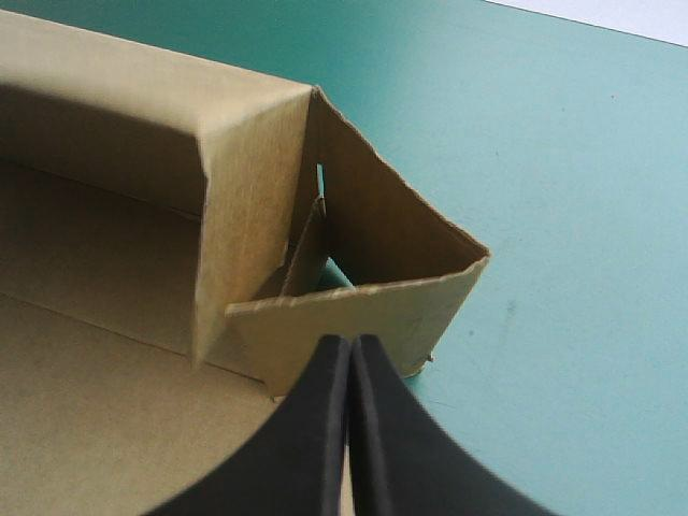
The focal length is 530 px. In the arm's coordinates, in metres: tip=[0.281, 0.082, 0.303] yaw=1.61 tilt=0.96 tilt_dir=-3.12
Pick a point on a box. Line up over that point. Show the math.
Box: at (170, 231)
Going straight down, the gripper lands at: (330, 506)
Gap right in the picture ≈ -0.126 m
Gap up in the picture ≈ 0.182 m
Picture right, in the arm's axes = (cos(yaw), sin(yaw)) = (cos(1.61), sin(1.61)) = (-0.039, 0.999)
Picture up, in the arm's axes = (-sin(yaw), cos(yaw)) = (-0.999, -0.039)
Move = gap right * picture right + gap up * picture up = -0.126 * (-0.039, 0.999) + 0.182 * (-0.999, -0.039) = (-0.177, -0.133) m
Goal = tip + move = (0.281, 0.082) + (-0.177, -0.133) = (0.104, -0.051) m
Length of the move = sqrt((-0.177)^2 + (-0.133)^2) = 0.221 m
Already lined up (within 0.02 m)? 0.221 >= 0.02, so no
